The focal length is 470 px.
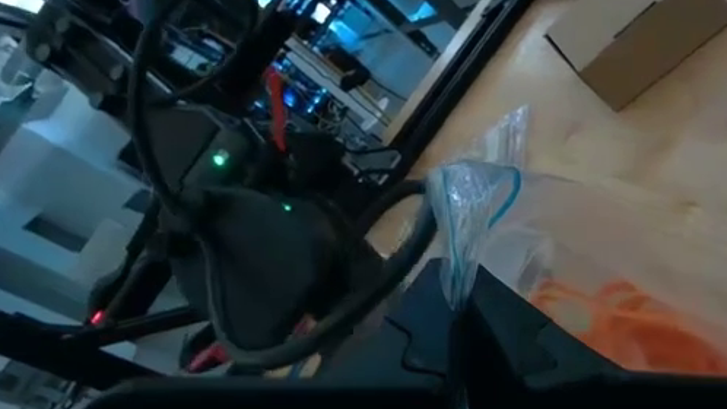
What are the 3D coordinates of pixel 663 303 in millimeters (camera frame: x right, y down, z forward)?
(168, 55, 250)

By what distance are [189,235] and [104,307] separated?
2.605 feet

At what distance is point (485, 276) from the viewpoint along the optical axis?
0.301 ft

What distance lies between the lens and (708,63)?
316mm

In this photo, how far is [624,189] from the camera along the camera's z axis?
31.8 cm

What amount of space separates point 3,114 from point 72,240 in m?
1.315

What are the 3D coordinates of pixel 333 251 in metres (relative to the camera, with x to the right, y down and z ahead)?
(-0.013, 0.021, 0.216)

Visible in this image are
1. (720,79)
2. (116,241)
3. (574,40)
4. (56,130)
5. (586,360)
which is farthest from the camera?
(56,130)

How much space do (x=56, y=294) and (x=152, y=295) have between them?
4690mm

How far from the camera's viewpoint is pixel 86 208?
197.55 inches

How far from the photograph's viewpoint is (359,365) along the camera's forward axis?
62mm

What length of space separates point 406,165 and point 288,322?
1.436 ft

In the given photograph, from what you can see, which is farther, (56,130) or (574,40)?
(56,130)

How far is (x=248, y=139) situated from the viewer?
307 mm

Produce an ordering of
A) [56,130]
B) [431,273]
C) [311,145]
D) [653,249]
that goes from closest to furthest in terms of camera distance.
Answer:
[431,273] → [653,249] → [311,145] → [56,130]

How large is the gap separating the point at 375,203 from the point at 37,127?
208.39 inches

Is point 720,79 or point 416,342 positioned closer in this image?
point 416,342

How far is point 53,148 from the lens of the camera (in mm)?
4840

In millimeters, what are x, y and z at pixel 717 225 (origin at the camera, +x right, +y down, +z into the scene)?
(199, 12, 249)

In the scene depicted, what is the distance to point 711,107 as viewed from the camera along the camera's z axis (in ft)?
0.963

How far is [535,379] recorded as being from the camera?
0.055 meters

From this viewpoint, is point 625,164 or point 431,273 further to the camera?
point 625,164

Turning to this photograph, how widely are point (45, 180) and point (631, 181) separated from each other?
565.5cm
